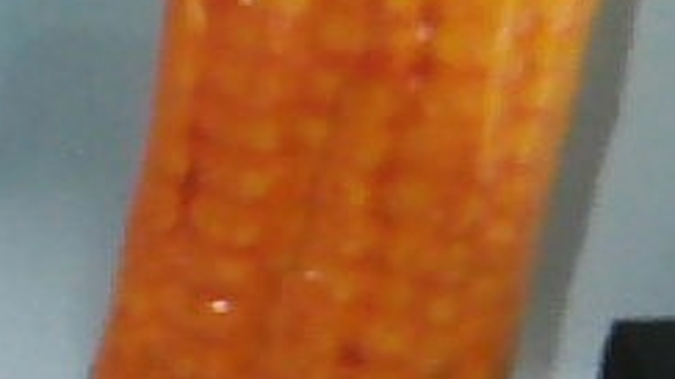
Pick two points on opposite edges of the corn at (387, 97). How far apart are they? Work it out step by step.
Physical span ≈ 3.6 cm
Edge pixels: (165, 55), (565, 131)
Span in pixels = √((565 − 165)² + (131 − 55)²) = 407 px
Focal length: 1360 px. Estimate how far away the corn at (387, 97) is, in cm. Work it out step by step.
Distance from the camera = focal length × physical span ÷ span in pixels = 1360 × 3.6 ÷ 407 = 12.0 cm
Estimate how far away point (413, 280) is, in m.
0.118
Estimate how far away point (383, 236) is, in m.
0.118
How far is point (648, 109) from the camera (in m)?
0.147
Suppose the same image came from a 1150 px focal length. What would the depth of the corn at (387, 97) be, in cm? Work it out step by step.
Distance from the camera = focal length × physical span ÷ span in pixels = 1150 × 3.6 ÷ 407 = 10.2 cm
